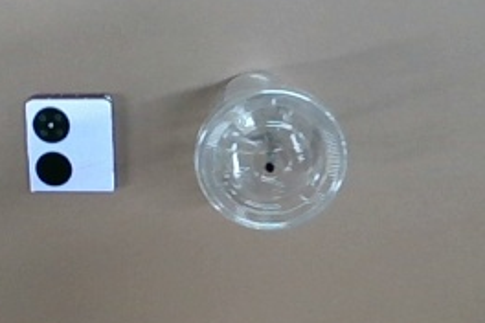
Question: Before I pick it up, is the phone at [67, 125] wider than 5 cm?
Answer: yep

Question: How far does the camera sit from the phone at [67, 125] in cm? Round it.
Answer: 61 cm

